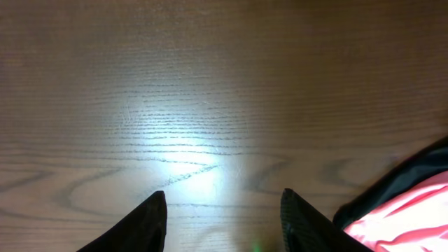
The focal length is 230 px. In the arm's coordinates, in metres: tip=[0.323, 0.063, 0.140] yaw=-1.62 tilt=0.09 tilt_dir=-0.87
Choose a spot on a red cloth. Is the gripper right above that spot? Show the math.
Red cloth: at (404, 226)
Spot straight below the gripper: (213, 105)
Error right in the picture: about 0.260 m
Error up in the picture: about -0.172 m
Picture right, in the arm's axes = (cos(yaw), sin(yaw)) = (cos(-1.62), sin(-1.62)) = (-0.049, -0.999)
Picture up, in the arm's axes = (-sin(yaw), cos(yaw)) = (0.999, -0.049)
Move = error right * picture right + error up * picture up = 0.260 * (-0.049, -0.999) + (-0.172) * (0.999, -0.049) = (-0.185, -0.251) m
Goal = tip + move = (0.323, 0.063) + (-0.185, -0.251) = (0.138, -0.188) m
Length of the move = sqrt((-0.185)^2 + (-0.251)^2) = 0.312 m
Lined up (within 0.02 m)? 0.312 >= 0.02, so no
